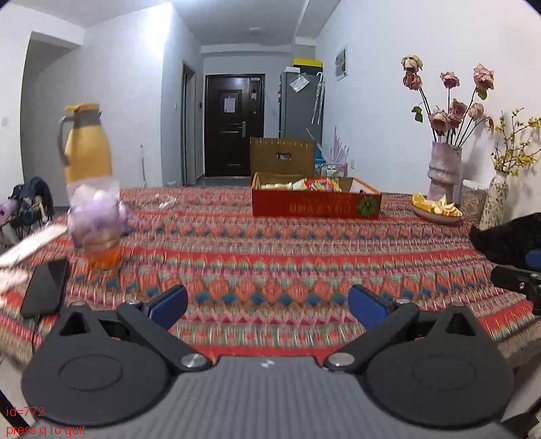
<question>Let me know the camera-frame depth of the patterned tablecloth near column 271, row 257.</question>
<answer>0.419 m</answer>
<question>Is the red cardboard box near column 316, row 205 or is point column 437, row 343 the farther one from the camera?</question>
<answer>the red cardboard box near column 316, row 205</answer>
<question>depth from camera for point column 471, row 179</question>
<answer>0.722 m</answer>
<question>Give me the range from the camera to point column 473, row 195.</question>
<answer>0.615 m</answer>
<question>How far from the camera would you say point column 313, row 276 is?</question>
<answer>0.364 m</answer>
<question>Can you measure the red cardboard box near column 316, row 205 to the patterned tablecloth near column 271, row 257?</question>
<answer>0.231 m</answer>
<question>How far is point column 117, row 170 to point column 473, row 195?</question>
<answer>3.344 m</answer>
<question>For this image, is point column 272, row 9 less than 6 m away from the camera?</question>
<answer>yes</answer>
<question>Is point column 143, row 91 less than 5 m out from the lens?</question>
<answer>yes</answer>
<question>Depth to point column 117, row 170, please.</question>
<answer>2.697 m</answer>
